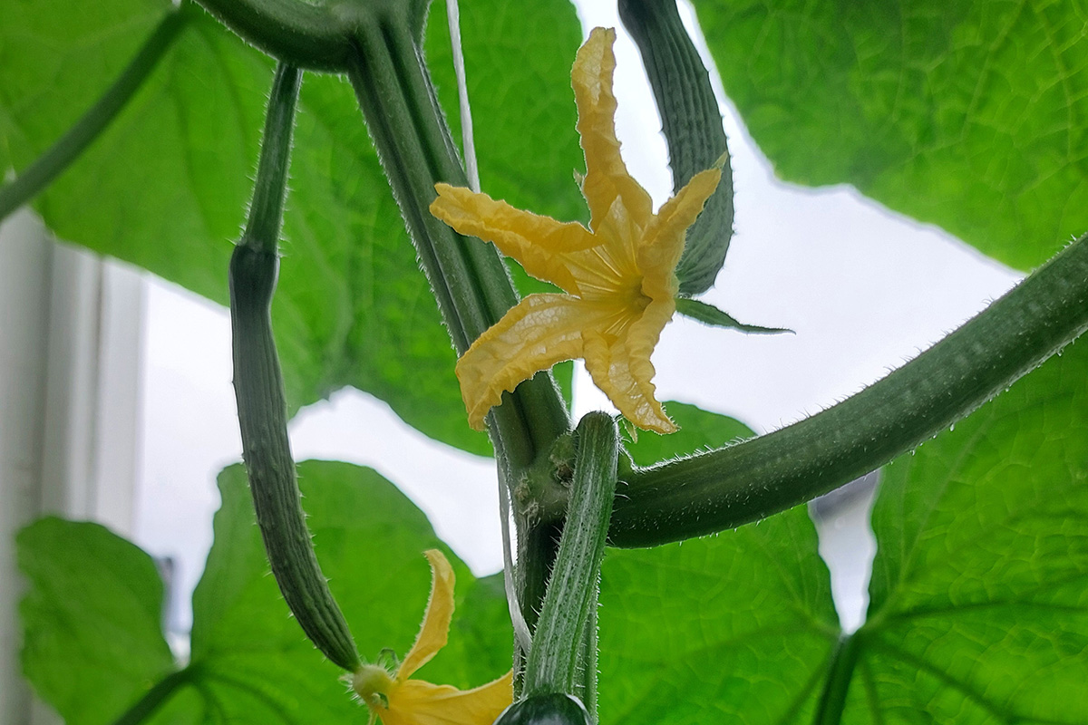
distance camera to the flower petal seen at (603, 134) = 188 mm
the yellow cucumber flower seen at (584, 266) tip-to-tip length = 54 mm
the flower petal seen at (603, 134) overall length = 25 mm
